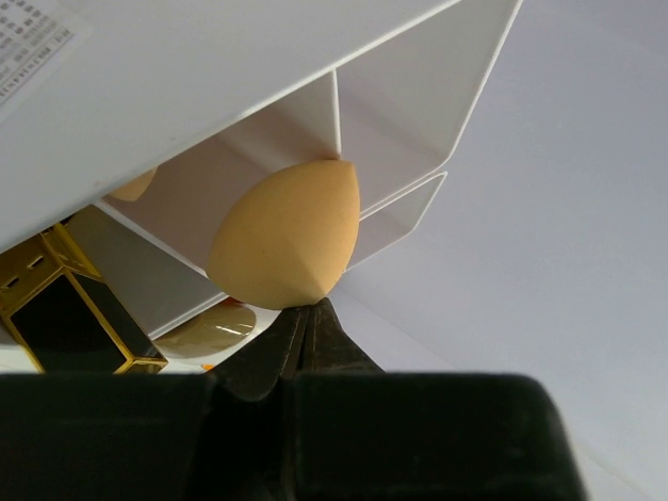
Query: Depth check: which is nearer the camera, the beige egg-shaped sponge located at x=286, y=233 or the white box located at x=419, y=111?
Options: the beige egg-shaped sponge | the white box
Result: the beige egg-shaped sponge
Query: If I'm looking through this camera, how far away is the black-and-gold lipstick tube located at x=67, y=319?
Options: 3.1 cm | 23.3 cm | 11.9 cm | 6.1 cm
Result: 11.9 cm
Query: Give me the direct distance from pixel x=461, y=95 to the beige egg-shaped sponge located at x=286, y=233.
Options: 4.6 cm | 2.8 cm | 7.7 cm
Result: 7.7 cm
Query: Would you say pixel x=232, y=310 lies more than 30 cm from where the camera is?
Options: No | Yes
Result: No
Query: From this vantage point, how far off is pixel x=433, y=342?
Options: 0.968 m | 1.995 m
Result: 0.968 m
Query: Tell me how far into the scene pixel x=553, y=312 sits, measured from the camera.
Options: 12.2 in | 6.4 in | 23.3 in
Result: 23.3 in
